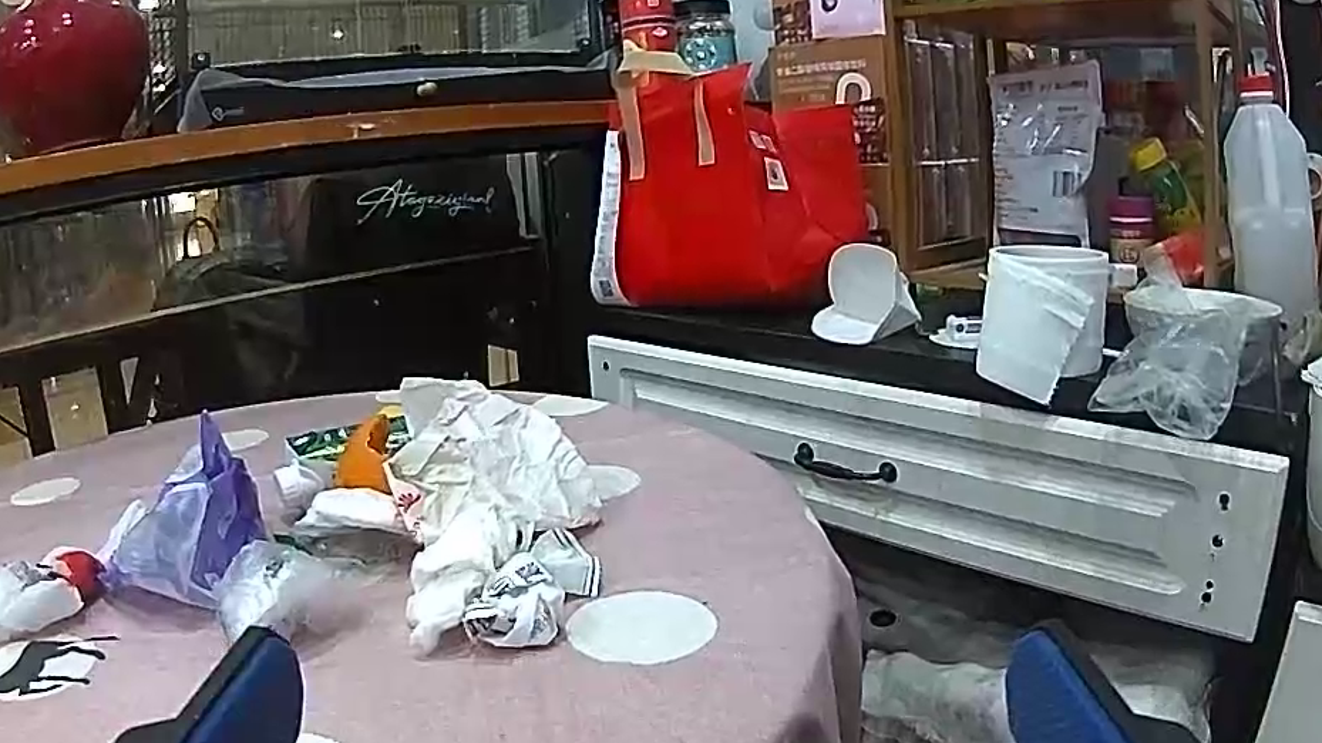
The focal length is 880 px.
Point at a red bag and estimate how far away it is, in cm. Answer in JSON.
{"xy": [722, 197], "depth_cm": 91.3}
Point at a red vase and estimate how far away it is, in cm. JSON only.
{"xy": [66, 61], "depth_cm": 82.2}
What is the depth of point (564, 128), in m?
1.03
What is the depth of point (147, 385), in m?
1.28
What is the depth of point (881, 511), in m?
0.78
